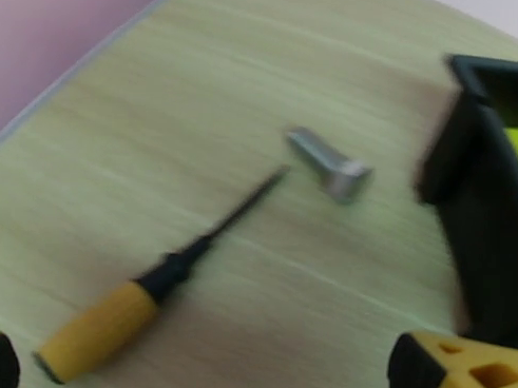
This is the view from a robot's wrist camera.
From the wrist camera view, how far is the screwdriver located at (138,294) from the fingertips? Answer in inches.
=> 3.5 inches
Depth estimate for the bolt located at (330,163), please. Answer in inches.
=> 8.9 inches
Left or right: which way must the jaws travel to line up with the bolt located at (330,163)?
=> Right
Relative to my gripper, is the black bin located at (491,238) on the left or the right?
=> Right
